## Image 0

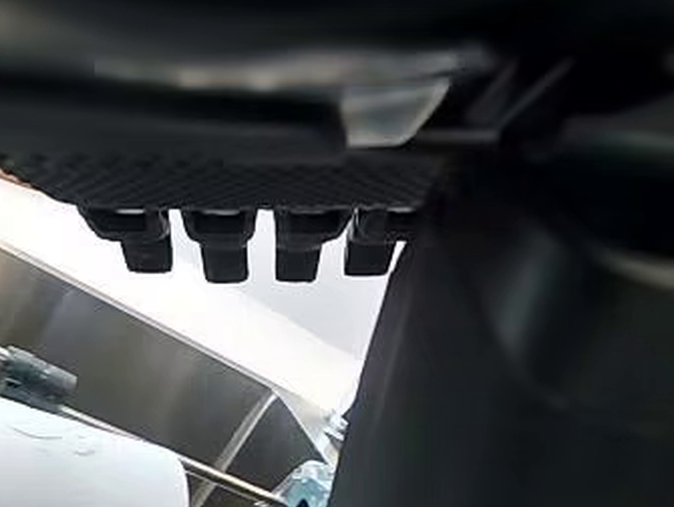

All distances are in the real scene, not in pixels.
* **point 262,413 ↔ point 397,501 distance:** 443 mm
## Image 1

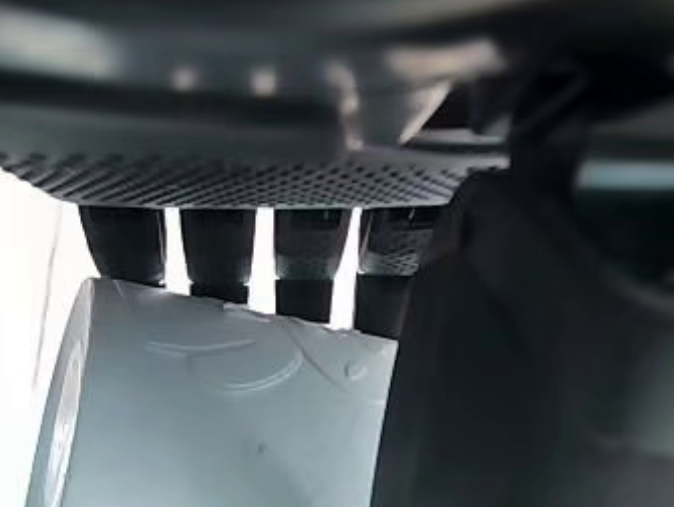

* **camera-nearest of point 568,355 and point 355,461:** Point 568,355
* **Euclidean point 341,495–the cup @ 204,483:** 21 mm
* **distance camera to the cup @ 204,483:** 82 mm
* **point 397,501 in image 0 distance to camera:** 58 mm
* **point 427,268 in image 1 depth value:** 64 mm
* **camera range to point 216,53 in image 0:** 49 mm
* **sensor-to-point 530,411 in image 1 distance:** 50 mm
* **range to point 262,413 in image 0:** 483 mm
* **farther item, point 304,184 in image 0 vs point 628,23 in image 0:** Point 304,184 in image 0
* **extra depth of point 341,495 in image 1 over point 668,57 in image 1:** 34 mm
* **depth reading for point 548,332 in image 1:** 49 mm
